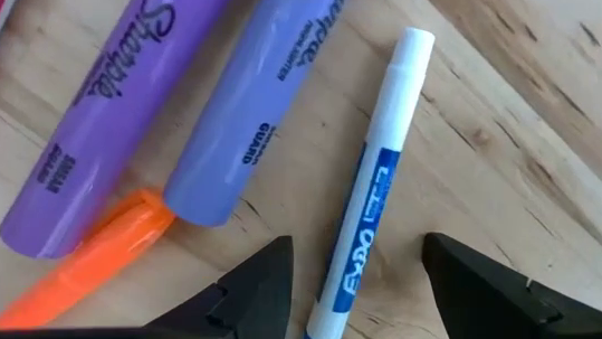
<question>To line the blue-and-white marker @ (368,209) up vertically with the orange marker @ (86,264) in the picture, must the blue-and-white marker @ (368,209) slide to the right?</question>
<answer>no</answer>
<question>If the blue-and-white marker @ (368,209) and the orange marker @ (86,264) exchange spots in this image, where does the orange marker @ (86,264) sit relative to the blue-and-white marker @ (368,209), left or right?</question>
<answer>right</answer>
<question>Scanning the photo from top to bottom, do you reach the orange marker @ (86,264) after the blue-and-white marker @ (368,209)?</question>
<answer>yes</answer>
